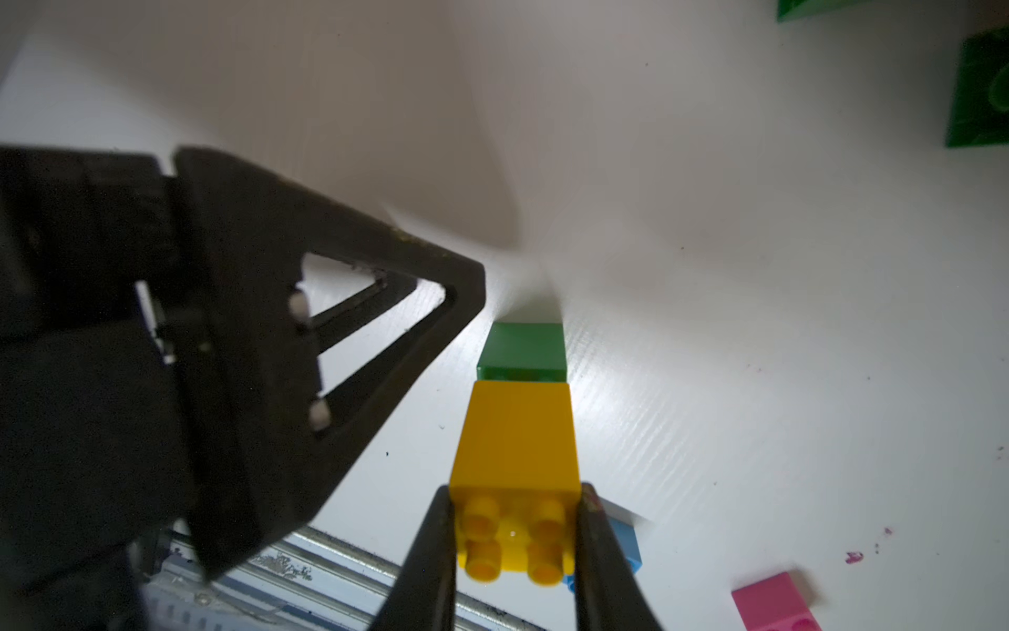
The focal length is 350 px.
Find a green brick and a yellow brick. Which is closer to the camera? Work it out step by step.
Green brick: at (523, 349), depth ≈ 13.5 cm
Yellow brick: at (513, 485), depth ≈ 8.3 cm
Comparison: 8.3 < 13.5
Closer to the camera: yellow brick
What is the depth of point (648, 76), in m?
0.123
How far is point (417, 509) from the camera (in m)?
0.190
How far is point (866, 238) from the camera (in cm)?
13.6
